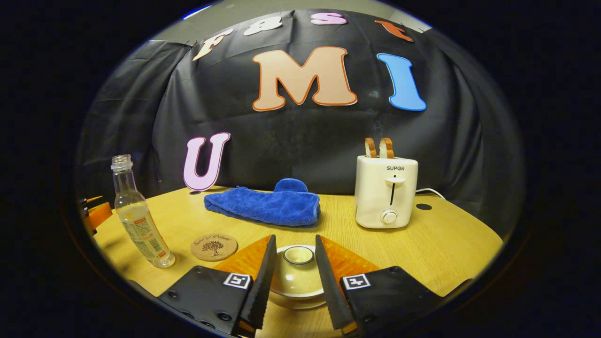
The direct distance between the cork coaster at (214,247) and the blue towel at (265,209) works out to 16.7cm.
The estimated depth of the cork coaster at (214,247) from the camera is 22.2cm.
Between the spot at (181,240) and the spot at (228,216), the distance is 17.0cm.
